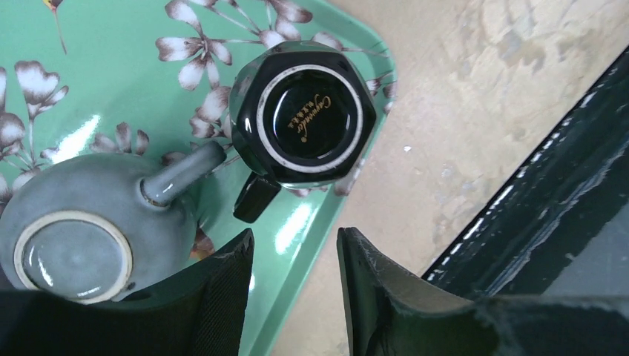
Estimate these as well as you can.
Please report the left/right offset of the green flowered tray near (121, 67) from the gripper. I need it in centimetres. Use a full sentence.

Relative to the jaws, the side-to-side position of the green flowered tray near (121, 67) is 13.1 cm to the left.

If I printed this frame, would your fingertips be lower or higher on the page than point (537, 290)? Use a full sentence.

In the frame, the fingertips appear higher than point (537, 290).

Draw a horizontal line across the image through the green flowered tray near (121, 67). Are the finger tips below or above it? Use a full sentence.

In the image, the finger tips are below the green flowered tray near (121, 67).

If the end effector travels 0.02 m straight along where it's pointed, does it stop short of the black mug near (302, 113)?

Yes.

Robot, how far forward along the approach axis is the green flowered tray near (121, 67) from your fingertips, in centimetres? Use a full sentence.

Measured along the approach axis, the fingertips are short of the green flowered tray near (121, 67) by 12.6 cm.

